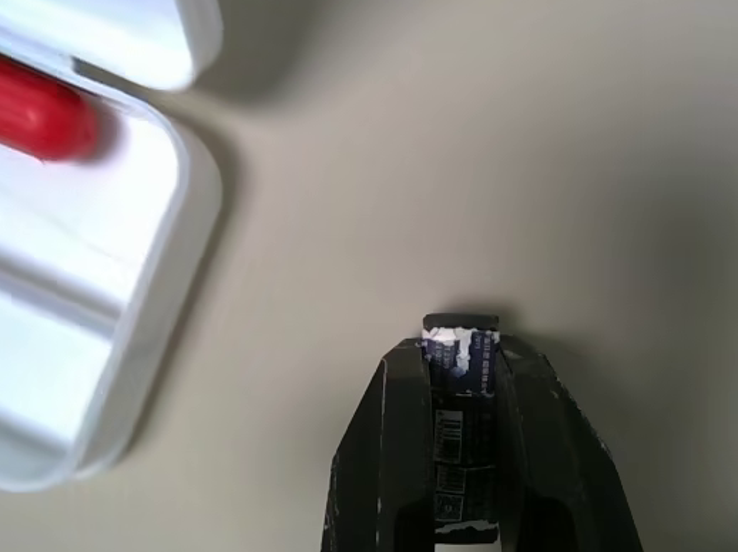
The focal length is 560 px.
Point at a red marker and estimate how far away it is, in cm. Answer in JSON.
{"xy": [20, 108], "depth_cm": 11.2}
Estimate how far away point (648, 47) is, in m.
0.118
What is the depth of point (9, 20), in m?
0.111
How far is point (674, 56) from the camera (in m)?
0.118
